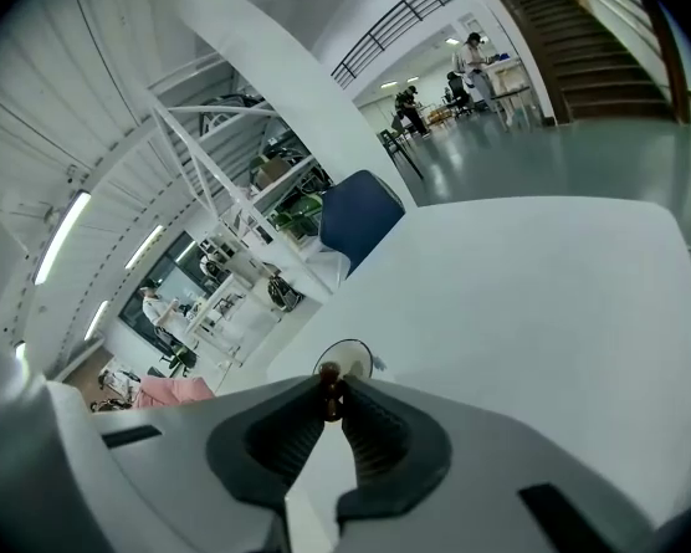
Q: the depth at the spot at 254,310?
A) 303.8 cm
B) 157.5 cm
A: A)
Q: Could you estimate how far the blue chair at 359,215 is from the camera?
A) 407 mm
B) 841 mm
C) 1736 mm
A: B)
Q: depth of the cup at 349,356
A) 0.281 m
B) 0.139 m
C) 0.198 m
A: C)
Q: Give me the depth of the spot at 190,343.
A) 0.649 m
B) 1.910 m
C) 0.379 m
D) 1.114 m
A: B)
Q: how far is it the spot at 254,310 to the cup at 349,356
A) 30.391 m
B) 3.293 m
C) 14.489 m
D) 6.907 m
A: B)
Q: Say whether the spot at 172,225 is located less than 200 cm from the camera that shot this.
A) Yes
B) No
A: B)
